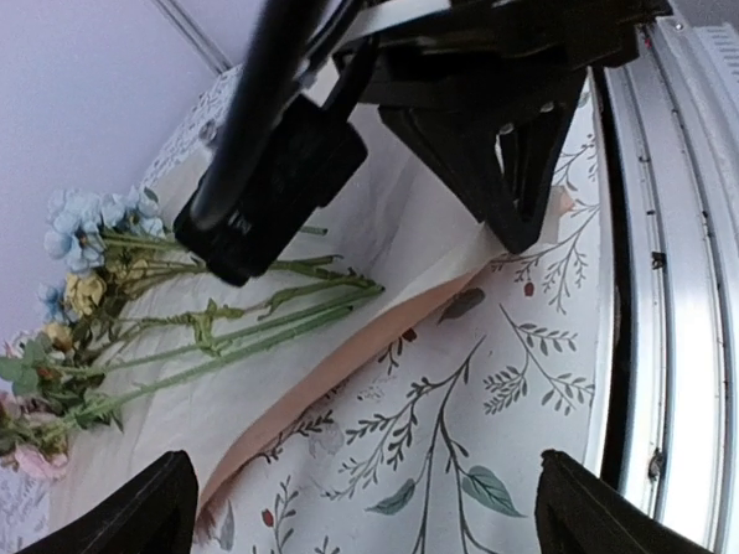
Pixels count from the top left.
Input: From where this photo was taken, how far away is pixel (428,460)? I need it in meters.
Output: ~0.187 meters
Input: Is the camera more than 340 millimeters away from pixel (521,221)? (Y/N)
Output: N
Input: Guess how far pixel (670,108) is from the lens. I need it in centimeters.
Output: ~21.9 centimeters
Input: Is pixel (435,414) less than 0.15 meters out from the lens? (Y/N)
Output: N
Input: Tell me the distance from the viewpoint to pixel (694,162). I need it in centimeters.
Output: ~19.1 centimeters
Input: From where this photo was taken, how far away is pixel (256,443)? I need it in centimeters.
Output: ~23.1 centimeters
